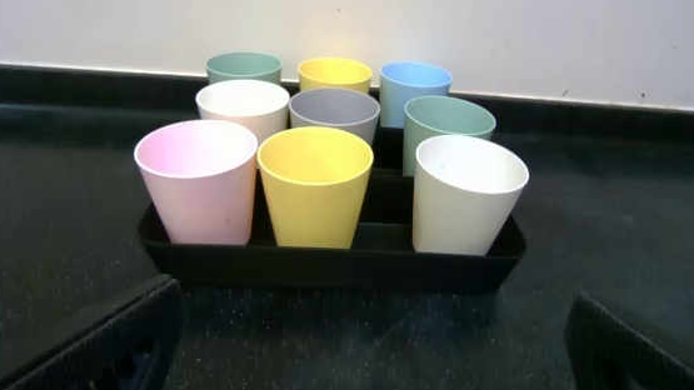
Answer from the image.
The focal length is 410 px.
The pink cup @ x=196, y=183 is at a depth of 23.7 cm.
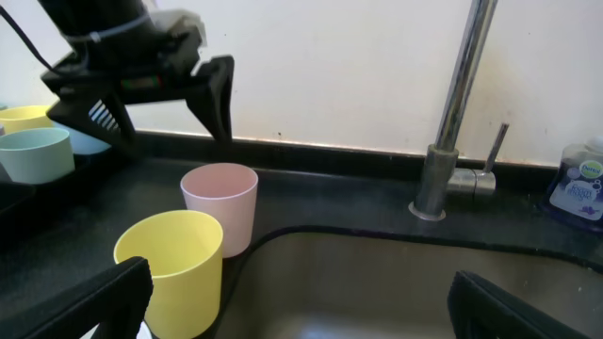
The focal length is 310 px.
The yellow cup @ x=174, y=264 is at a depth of 26.4 cm.
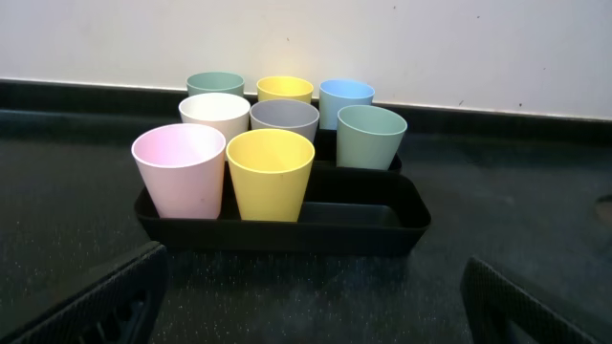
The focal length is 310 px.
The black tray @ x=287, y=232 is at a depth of 26.5 cm.
